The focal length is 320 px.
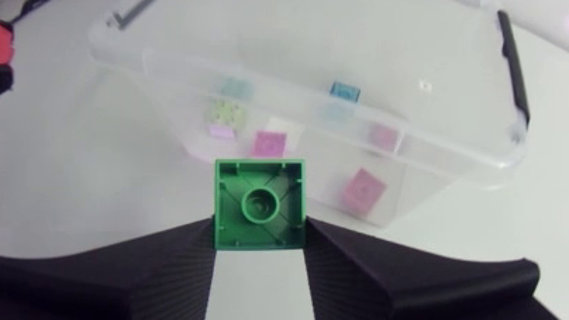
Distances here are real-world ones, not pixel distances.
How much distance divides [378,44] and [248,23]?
14.1 cm

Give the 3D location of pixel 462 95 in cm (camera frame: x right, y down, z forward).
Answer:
(15.3, -5.3, 23.9)

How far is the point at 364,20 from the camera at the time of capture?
0.884 feet

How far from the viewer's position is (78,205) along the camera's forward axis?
0.302 meters

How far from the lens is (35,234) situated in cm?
28.1

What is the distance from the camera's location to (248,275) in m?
0.272

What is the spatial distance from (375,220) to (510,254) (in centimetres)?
16.7

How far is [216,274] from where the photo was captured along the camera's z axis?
272 millimetres

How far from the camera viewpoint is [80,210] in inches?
11.75

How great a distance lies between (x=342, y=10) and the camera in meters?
0.270

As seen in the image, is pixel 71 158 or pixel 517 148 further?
pixel 71 158

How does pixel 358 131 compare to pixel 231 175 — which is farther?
pixel 358 131

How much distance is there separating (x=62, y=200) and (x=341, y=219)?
30.7cm

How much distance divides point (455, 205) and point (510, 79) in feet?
0.604

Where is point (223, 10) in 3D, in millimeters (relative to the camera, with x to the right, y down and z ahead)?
(-64, -159, 311)

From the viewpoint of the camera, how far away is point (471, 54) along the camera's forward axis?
8.98 inches

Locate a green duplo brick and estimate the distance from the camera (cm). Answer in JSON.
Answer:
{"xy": [261, 202], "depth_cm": 11.3}
